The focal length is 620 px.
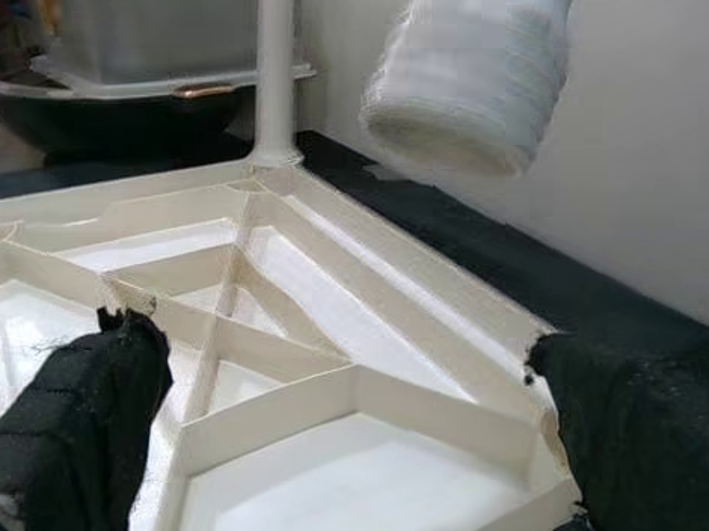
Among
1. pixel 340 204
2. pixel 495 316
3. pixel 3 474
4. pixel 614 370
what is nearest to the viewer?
pixel 3 474

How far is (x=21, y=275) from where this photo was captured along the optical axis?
40.1cm

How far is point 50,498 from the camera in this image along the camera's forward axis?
0.206ft

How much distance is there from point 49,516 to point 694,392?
0.252ft

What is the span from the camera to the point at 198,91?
2.005 ft

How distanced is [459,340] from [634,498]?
277 millimetres

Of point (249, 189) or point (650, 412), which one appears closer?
point (650, 412)

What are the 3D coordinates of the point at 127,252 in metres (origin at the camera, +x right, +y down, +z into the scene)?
(-0.169, -0.010, 0.447)

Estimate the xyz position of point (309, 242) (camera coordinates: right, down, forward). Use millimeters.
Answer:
(-36, -18, 478)

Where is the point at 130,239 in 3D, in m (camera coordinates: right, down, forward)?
(-0.176, -0.021, 0.472)

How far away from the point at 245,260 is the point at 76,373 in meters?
0.357

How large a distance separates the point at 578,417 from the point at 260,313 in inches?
12.30

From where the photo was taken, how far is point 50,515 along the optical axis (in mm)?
63

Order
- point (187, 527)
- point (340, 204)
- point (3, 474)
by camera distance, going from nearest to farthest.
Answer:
point (3, 474) → point (187, 527) → point (340, 204)

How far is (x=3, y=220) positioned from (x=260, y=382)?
10.70 inches

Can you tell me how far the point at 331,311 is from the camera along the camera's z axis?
15.82 inches

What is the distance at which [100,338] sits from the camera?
0.284 feet

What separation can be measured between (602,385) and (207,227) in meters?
0.447

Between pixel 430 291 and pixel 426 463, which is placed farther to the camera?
pixel 430 291

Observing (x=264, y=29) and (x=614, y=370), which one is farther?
(x=264, y=29)

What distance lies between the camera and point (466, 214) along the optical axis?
0.581 m

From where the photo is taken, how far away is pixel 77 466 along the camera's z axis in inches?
2.67

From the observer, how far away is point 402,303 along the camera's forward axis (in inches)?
15.80
